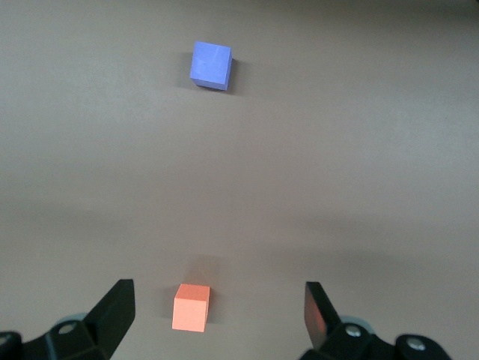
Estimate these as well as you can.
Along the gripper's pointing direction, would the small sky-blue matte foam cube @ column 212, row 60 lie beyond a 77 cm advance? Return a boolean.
False
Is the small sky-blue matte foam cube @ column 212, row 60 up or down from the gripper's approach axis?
To aim directly at the small sky-blue matte foam cube @ column 212, row 60, the end effector must shift, in its own frame, up.
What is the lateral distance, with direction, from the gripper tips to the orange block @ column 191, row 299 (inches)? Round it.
The TCP must translate sideways to align with the orange block @ column 191, row 299, by 3 in to the left.
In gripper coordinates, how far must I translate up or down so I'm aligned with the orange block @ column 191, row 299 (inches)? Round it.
For the arm to point straight at the orange block @ column 191, row 299, its up/down shift in the tool frame is 8 in down.
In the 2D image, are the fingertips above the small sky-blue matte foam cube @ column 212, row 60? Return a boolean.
False.
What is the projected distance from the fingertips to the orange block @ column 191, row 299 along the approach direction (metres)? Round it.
Depth-wise, along the approach, the orange block @ column 191, row 299 lies in front of the fingers by 0.36 m.
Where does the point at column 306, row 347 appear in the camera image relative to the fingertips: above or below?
In the camera image, the point at column 306, row 347 is below the fingertips.
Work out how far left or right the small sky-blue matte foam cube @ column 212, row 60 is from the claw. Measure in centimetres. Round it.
Centering the tool tip on the small sky-blue matte foam cube @ column 212, row 60 calls for a sideways translation of 3 cm to the left.
